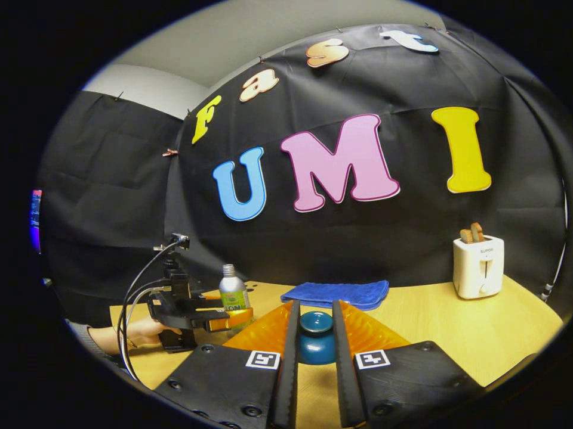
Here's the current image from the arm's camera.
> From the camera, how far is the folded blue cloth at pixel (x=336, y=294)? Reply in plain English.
From where the picture was taken, the folded blue cloth at pixel (x=336, y=294) is about 544 mm away.
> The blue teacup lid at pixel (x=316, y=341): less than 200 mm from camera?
yes
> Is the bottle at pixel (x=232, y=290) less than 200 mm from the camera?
no
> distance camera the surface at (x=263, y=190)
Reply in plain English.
The surface at (x=263, y=190) sits 776 mm from the camera.
